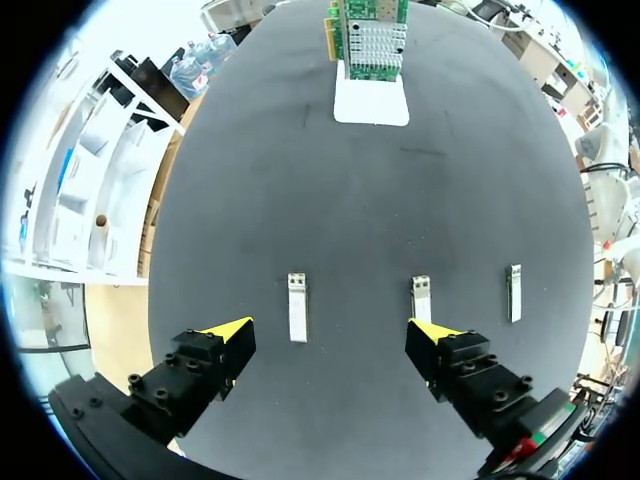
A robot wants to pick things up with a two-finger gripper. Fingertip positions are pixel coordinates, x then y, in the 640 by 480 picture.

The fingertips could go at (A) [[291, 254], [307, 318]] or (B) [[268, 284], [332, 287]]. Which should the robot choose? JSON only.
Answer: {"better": "B", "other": "finger_hits_object"}

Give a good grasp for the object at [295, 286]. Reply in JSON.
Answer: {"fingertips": [[278, 306], [321, 308]]}

